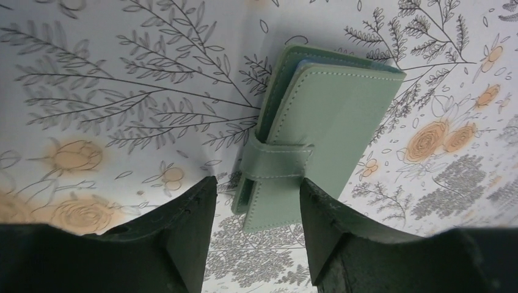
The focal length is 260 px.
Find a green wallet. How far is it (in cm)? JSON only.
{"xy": [333, 88], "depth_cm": 11.6}
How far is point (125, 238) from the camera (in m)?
0.06
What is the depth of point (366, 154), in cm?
19.0
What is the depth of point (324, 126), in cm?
12.9
